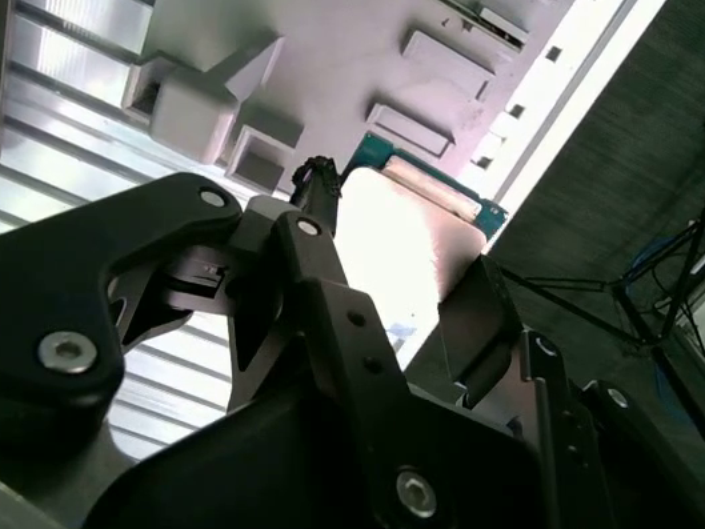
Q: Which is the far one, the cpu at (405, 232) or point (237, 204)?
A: The cpu at (405, 232).
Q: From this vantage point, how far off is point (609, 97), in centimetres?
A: 112.0 cm.
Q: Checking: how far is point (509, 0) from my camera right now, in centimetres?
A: 30.1 cm.
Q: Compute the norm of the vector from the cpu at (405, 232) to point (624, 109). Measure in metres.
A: 1.192 m.
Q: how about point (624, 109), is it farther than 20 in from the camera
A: Yes.
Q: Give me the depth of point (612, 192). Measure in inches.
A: 48.7 in.
